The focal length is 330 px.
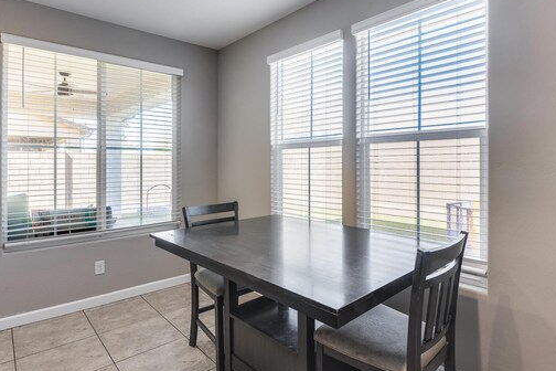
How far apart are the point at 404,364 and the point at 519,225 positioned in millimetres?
949

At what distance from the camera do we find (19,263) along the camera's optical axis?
111 inches

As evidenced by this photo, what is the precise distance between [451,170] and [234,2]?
2.11 metres

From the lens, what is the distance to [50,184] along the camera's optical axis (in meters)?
2.92

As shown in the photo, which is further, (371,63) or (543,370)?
(371,63)

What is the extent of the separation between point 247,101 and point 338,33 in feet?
4.25

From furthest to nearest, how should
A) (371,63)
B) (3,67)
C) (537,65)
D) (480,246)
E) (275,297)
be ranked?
(3,67) → (371,63) → (480,246) → (537,65) → (275,297)

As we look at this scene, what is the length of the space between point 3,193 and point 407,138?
3.07 m

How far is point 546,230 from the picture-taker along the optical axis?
59.4 inches

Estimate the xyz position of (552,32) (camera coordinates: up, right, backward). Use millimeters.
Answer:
(717, 1288, -1432)

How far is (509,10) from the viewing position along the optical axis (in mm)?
1557

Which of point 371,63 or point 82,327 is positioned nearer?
point 371,63

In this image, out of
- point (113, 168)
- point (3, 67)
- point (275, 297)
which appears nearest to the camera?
point (275, 297)

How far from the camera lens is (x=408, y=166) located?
2038 mm

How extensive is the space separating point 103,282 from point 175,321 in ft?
2.98

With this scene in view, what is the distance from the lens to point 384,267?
1383 millimetres

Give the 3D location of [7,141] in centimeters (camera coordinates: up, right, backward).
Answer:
(35, -213, -271)

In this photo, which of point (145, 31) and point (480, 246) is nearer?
point (480, 246)

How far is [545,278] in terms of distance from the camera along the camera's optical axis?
1520mm

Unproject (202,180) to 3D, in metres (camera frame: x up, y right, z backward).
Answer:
(0.06, -0.85, -3.79)

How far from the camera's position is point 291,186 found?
9.68 ft

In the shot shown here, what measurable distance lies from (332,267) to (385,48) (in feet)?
5.01

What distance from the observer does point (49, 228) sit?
115 inches
